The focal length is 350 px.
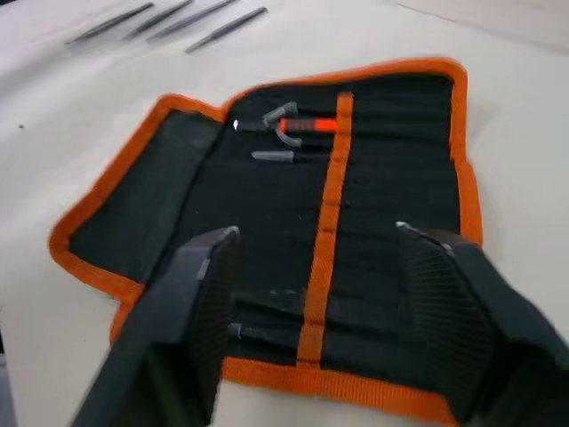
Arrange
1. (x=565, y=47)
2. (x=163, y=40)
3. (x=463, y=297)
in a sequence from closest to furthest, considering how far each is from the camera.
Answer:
(x=463, y=297) → (x=565, y=47) → (x=163, y=40)

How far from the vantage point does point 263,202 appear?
0.185m

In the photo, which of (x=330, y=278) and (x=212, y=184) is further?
(x=212, y=184)

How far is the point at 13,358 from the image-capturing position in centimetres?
15.3

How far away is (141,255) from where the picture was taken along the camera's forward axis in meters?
0.181

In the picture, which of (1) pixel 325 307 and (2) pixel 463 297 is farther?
(1) pixel 325 307

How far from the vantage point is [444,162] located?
0.176 m

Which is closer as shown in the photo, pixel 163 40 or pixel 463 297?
pixel 463 297

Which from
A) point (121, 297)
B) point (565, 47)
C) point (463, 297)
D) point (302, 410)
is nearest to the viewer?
point (463, 297)

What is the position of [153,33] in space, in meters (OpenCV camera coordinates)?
(-0.136, -0.184, 0.356)

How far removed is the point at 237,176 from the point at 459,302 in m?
0.153

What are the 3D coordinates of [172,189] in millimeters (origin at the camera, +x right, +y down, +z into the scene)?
(-66, -12, 206)

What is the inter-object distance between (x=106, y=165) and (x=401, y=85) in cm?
19.6

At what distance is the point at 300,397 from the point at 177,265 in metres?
0.080

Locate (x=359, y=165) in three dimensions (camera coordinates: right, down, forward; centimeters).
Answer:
(4.0, -2.4, 18.6)

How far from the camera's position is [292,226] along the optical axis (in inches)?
6.75

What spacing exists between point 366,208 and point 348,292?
0.044 m

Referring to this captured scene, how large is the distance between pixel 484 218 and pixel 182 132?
18.7cm

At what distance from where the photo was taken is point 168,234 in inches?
7.38

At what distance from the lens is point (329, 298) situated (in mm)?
143

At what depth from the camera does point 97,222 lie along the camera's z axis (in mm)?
198

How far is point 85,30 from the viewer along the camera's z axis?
38.7cm

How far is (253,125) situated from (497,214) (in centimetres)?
14.8
